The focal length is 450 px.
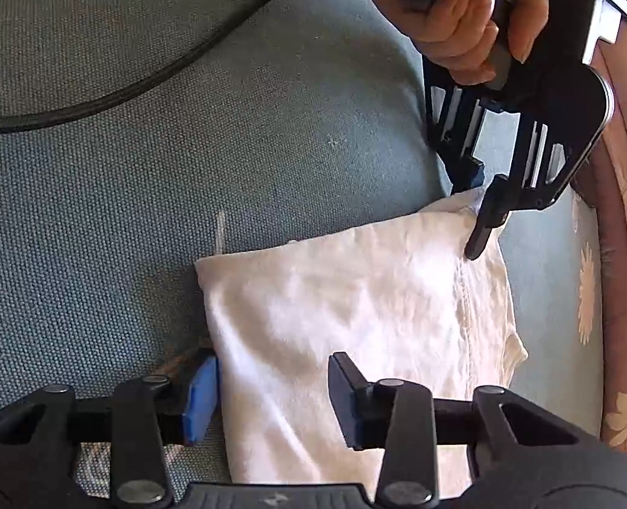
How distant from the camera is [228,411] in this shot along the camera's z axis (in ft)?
0.501

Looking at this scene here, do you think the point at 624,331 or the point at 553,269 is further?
the point at 624,331

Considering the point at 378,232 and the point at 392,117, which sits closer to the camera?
the point at 378,232

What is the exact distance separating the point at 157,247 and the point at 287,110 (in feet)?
0.278

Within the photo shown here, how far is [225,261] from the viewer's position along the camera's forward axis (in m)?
0.153

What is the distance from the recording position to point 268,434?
162mm

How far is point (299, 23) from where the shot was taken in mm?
198

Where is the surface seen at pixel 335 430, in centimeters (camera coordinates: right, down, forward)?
(1.0, 7.3, 17.8)

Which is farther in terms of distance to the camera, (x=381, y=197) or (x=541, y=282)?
(x=541, y=282)

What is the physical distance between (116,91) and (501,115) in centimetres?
35.0

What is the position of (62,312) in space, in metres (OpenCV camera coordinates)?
(-0.073, 0.017, 0.117)

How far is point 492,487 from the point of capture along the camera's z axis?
5.7 cm

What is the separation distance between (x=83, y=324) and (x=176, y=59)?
99 mm

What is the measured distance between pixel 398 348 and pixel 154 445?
165 millimetres

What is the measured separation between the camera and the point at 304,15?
202 millimetres

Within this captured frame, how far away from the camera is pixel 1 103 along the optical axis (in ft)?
0.350

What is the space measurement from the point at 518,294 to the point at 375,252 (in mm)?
228

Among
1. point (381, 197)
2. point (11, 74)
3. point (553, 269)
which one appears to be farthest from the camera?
point (553, 269)

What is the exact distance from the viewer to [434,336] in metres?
0.243

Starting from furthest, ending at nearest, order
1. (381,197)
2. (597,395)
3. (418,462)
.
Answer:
(597,395)
(381,197)
(418,462)

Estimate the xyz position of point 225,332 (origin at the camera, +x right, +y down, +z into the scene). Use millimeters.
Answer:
(-29, 26, 149)

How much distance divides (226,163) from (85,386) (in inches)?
3.64

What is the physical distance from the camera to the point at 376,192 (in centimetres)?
22.4
